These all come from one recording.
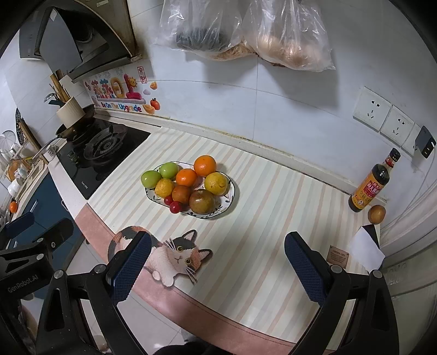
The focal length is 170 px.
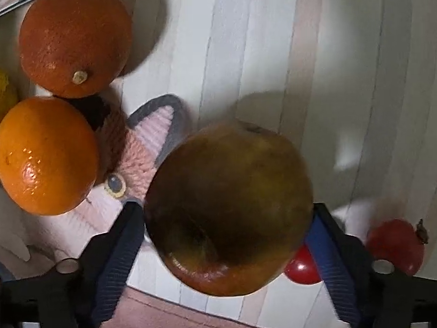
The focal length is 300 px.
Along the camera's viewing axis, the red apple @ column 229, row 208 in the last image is 86 mm out.
